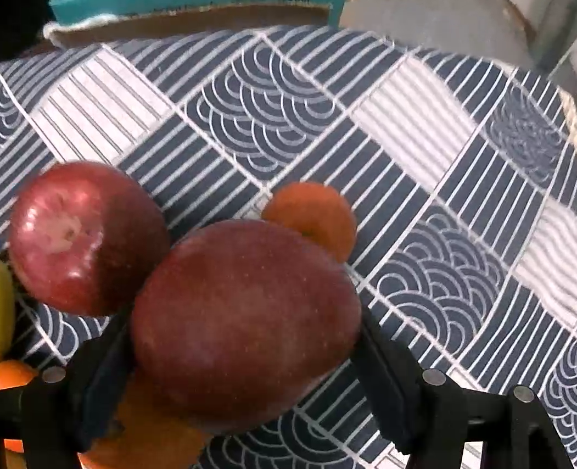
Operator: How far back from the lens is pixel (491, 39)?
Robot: 35.7 in
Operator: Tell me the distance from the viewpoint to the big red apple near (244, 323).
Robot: 2.9 in
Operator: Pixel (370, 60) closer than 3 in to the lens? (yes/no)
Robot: No
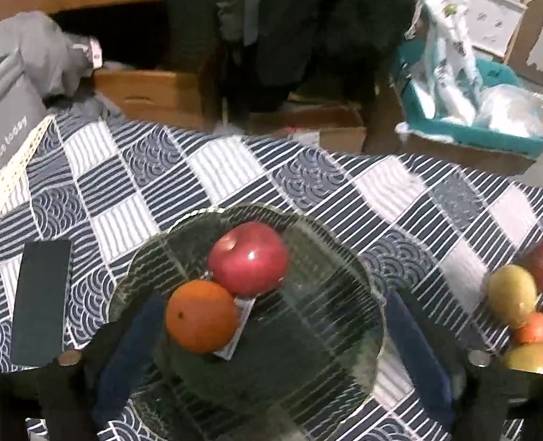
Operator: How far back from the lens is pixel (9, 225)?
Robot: 13.1 in
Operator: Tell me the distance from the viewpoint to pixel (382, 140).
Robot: 26.5 in
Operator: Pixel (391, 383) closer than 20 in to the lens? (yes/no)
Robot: Yes
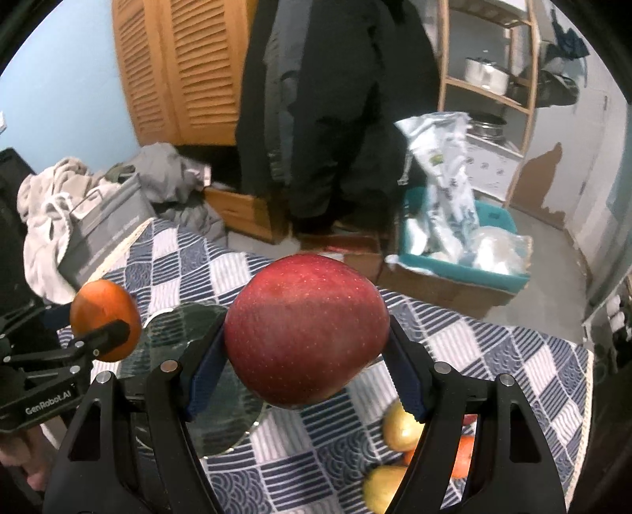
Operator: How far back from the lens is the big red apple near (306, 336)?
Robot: 2.9 in
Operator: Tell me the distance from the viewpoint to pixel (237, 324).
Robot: 3.3 in
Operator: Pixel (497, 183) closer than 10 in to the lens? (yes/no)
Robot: No
